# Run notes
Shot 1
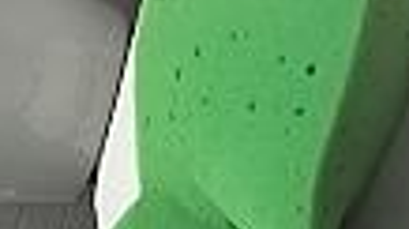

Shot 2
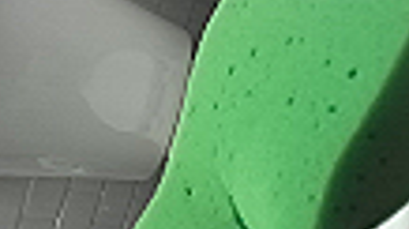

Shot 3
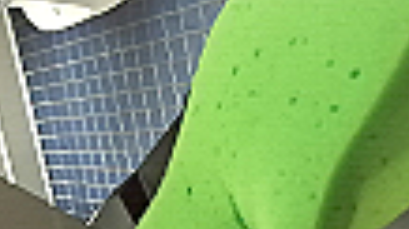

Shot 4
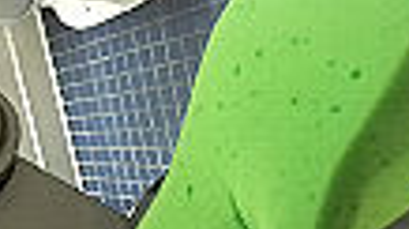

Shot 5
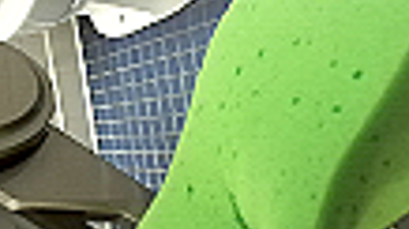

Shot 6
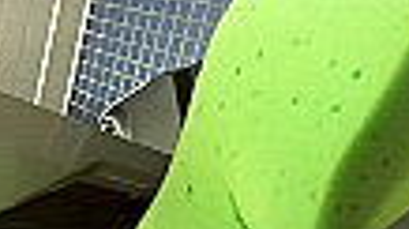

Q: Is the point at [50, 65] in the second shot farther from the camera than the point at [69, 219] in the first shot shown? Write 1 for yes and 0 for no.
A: 0
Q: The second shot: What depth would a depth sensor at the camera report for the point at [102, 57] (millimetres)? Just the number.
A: 601
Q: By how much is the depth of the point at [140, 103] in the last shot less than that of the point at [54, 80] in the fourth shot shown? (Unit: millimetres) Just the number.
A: 509
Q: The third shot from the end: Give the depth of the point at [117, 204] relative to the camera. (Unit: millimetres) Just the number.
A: 1082
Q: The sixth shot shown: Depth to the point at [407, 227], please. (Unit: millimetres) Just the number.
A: 326
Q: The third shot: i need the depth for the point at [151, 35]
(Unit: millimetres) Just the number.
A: 778
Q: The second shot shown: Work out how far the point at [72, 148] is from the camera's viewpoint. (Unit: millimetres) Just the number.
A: 620
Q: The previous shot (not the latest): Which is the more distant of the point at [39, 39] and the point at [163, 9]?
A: point at [39, 39]
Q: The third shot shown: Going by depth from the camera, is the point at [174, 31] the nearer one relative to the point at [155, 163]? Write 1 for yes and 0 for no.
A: 0
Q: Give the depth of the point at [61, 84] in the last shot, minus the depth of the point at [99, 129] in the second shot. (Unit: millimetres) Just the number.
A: 617
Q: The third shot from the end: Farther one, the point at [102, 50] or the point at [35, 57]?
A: point at [35, 57]
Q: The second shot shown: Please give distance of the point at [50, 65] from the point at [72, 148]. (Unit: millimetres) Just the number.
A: 155
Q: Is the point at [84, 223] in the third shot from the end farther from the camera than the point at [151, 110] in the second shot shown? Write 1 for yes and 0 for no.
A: 0
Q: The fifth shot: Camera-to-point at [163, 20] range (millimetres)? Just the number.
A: 892
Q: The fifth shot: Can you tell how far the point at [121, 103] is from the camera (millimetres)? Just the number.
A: 1074
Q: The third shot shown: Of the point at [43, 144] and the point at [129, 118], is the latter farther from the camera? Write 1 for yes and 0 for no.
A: 0
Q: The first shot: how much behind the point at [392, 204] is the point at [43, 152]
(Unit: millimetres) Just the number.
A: 393
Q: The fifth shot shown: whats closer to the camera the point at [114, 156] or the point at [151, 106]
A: point at [151, 106]
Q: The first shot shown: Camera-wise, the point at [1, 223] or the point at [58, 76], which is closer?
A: point at [58, 76]
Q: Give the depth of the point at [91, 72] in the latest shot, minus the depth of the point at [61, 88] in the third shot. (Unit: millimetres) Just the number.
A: 169
